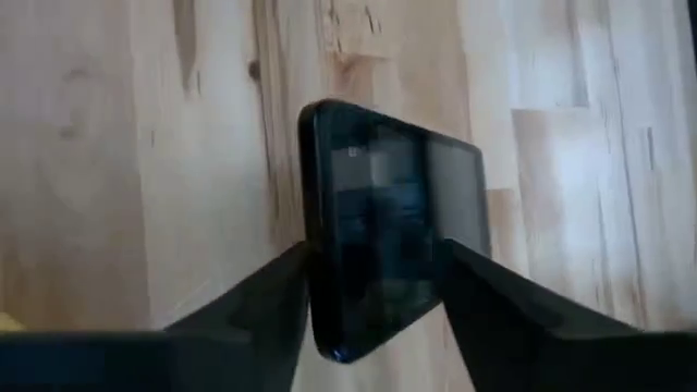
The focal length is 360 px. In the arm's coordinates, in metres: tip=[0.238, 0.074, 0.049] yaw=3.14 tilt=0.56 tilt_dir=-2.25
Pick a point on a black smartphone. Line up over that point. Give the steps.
Black smartphone: at (393, 175)
Going straight down, the gripper lands at: (383, 256)
Error right in the picture ≈ 0.003 m
Error up in the picture ≈ 0.025 m
Picture right, in the arm's axes = (cos(yaw), sin(yaw)) = (cos(3.14), sin(3.14)) = (-1.000, 0.002)
Picture up, in the arm's axes = (-sin(yaw), cos(yaw)) = (-0.002, -1.000)
Move = error right × picture right + error up × picture up = 0.003 × (-1.000, 0.002) + 0.025 × (-0.002, -1.000) = (-0.003, -0.025) m
Goal = tip + move = (0.238, 0.074) + (-0.003, -0.025) = (0.235, 0.049) m
Distance to move = √((-0.003)² + (-0.025)²) = 0.025 m
Lined up before the move (within 0.02 m)? 0.025 ≥ 0.02, so no
